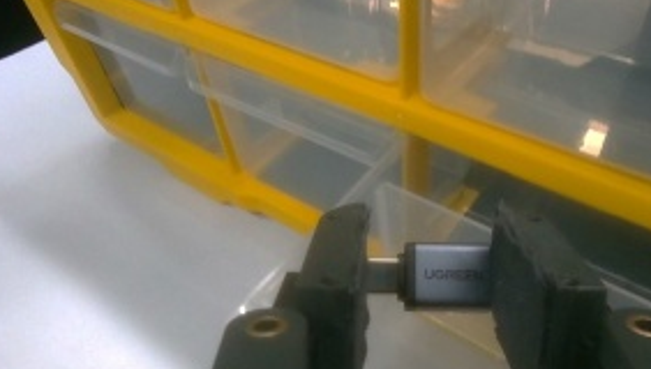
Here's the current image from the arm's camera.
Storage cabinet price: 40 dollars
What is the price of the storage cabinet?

40 dollars

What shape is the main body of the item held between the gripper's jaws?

It is a small rectangular block.

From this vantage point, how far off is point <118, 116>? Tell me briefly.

Point <118, 116> is at a depth of 36.4 centimetres.

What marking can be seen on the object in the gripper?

It has the word UGREEN printed on it in dark letters.

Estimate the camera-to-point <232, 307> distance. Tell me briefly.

Measured from the camera, point <232, 307> is 26.7 centimetres away.

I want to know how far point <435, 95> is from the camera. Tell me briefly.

The distance from the camera to point <435, 95> is 17.1 centimetres.

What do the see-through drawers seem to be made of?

Clear plastic

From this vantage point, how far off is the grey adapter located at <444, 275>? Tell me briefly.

Along the camera's viewing axis, the grey adapter located at <444, 275> is 8.5 centimetres out.

